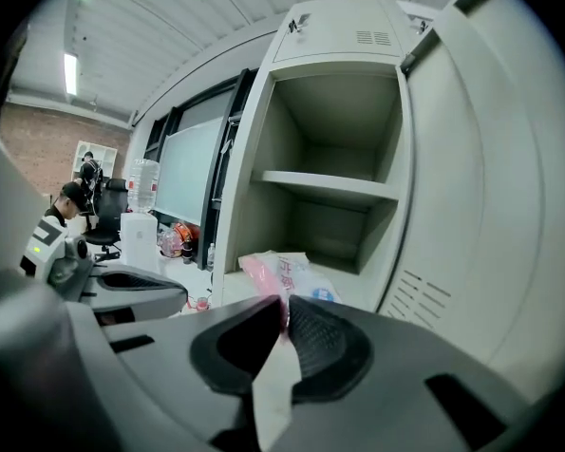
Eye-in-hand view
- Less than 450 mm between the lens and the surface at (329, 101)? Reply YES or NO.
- YES
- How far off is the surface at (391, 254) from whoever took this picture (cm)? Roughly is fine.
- About 15 cm
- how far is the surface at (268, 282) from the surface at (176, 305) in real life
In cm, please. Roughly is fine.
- About 9 cm
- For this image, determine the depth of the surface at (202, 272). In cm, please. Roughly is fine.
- About 126 cm
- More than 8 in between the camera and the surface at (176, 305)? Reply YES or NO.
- NO
